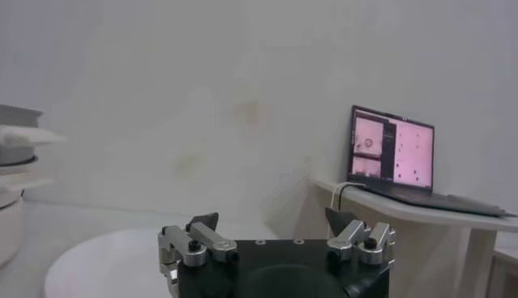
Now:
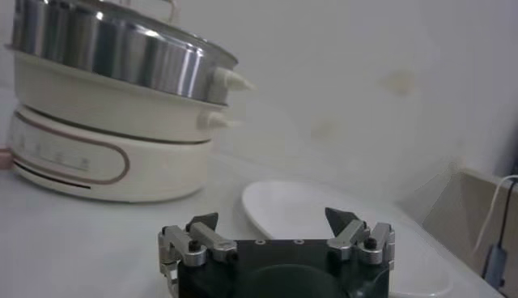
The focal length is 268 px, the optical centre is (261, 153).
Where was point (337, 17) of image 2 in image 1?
[183, 55]
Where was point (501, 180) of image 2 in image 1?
[335, 187]
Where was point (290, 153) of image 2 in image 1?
[153, 192]
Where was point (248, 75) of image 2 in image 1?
[93, 116]
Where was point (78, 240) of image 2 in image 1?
out of view
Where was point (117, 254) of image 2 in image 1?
out of view
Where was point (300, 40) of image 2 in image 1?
[148, 78]
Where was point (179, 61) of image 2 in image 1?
out of view
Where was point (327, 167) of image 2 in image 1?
[194, 200]
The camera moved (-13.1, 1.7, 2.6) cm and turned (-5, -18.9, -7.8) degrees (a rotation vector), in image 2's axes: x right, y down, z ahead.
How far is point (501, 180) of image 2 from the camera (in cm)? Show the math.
Match in image 1: (335, 187)
Lens distortion: small
With the camera's turn undone = (335, 187) rotated by (5, 18.9, 7.8) degrees = (437, 185)
Parallax in x = 437 - 501 = -64 px
Pixels from centre = 437 - 261 = 176 px
Depth = (focal length * move right - pixels from centre * move ahead) / parallax = (268 * (-13.1) - 176 * 2.6) / (-64) = (-3510.8 - 457.6) / (-64) = -3968.4 / (-64) = 62.0 cm
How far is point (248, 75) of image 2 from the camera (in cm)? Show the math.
Match in image 1: (93, 116)
Lens distortion: small
With the camera's turn undone = (93, 116) rotated by (5, 18.9, 7.8) degrees = (203, 84)
Parallax in x = 203 - 248 = -45 px
Pixels from centre = 203 - 261 = -58 px
Depth = (focal length * move right - pixels from centre * move ahead) / parallax = (268 * (-13.1) - (-58) * 2.6) / (-45) = (-3510.8 - (-150.8)) / (-45) = -3360 / (-45) = 74.7 cm
